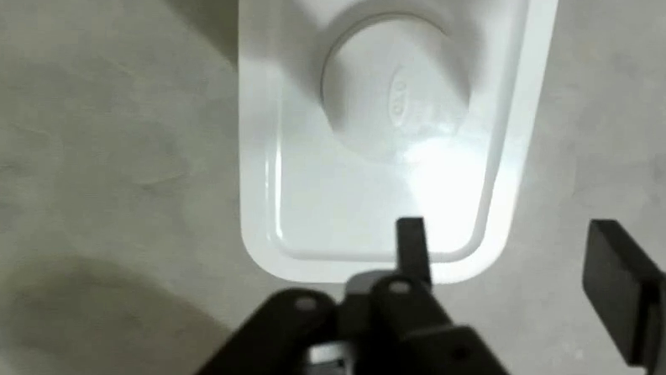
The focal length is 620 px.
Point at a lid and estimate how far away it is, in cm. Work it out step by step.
Location: (349, 213)
Endpoints: (238, 82), (542, 82)
Apparent size = 542 - 238 = 304 px
Physical size ~ 10.9 cm
Distance from the camera = focal length * physical size / apparent size = 620 * 10.9 / 304 = 22.2 cm
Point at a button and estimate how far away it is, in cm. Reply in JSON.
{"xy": [395, 87], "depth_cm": 21.8}
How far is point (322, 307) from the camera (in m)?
0.117
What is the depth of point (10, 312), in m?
0.417
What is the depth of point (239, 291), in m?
0.432
